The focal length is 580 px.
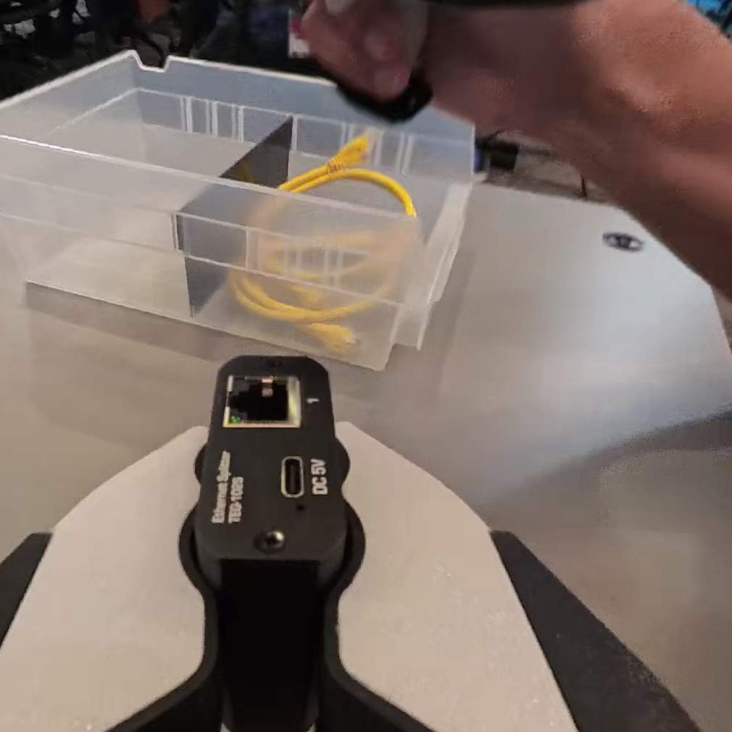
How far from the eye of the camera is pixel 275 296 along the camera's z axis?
1.186 ft

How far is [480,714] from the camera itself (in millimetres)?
62

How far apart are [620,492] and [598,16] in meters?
0.210

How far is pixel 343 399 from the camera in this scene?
352 millimetres

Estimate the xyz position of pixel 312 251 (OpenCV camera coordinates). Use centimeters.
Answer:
(-3.2, -5.9, 33.7)

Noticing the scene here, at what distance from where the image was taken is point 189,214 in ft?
1.103

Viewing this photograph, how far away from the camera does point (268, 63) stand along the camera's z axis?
198.7 cm

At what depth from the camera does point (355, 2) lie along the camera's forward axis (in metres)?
0.222

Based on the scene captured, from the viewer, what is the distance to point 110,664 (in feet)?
0.204

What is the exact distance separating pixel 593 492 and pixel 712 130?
16.7 centimetres

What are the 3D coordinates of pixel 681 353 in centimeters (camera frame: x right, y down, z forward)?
(20.9, -0.1, 44.3)

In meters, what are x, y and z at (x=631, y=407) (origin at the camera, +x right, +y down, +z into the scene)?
(0.157, 0.031, 0.384)

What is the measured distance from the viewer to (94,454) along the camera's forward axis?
28.4cm

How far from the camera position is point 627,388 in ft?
1.315
